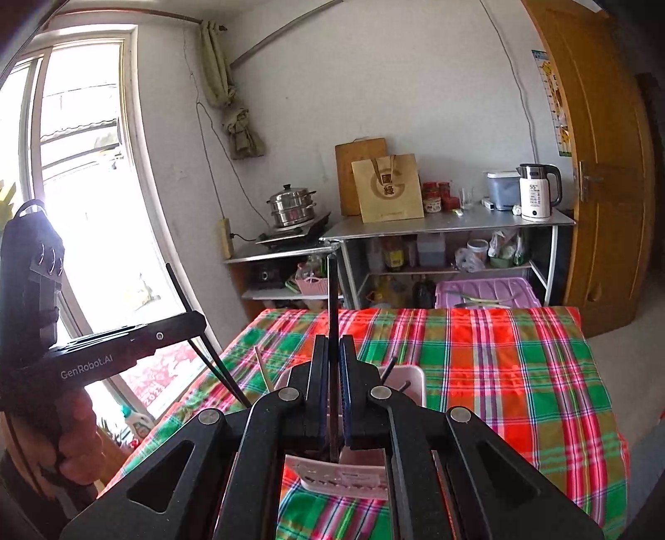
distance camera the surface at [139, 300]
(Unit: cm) About 303.5 centimetres
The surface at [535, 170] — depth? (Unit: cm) About 71.0 centimetres
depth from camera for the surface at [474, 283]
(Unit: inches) About 48.8 inches
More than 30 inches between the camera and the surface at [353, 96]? Yep
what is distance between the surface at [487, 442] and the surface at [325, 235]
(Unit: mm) About 1182 millimetres
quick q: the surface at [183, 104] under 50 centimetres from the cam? Nope
